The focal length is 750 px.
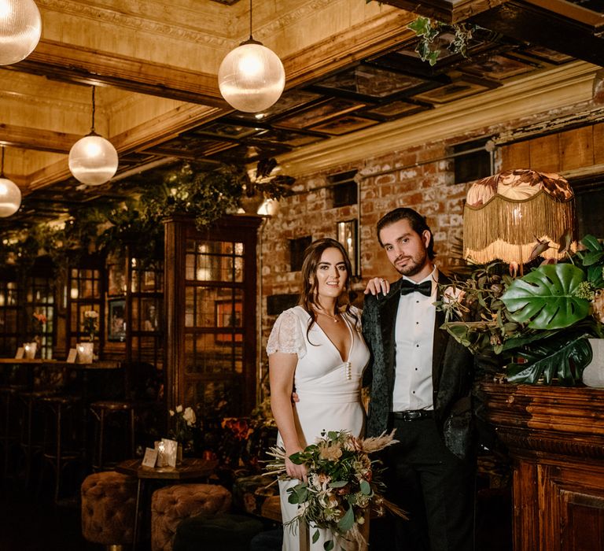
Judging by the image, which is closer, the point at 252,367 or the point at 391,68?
the point at 391,68

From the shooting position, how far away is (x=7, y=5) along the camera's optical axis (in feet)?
10.2

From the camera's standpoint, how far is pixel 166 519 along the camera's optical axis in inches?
191

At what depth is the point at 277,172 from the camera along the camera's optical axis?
7.80 metres

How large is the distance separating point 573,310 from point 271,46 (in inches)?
165

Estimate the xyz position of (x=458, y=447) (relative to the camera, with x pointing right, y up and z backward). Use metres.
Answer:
(0.63, -0.69, -3.03)

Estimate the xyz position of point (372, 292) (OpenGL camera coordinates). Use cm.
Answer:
(32, -8, -340)

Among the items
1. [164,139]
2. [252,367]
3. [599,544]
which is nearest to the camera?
[599,544]

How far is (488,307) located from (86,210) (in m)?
9.18

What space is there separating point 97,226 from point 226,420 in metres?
5.04

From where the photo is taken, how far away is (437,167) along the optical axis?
6059mm

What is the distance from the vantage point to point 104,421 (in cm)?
738

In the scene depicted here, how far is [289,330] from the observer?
3383 mm

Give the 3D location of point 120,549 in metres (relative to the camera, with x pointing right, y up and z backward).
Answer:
(-1.30, -1.97, -5.40)

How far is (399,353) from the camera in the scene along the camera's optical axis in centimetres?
326

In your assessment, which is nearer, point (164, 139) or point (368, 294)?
point (368, 294)

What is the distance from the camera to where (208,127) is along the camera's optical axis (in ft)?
21.2

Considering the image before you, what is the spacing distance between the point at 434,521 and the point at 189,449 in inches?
162

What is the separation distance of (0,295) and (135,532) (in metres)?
8.84

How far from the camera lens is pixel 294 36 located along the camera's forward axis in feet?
17.2

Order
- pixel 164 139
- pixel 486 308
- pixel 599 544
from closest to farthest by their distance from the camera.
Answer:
pixel 599 544 < pixel 486 308 < pixel 164 139

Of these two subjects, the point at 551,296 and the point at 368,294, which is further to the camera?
the point at 368,294

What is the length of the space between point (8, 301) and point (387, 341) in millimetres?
11062
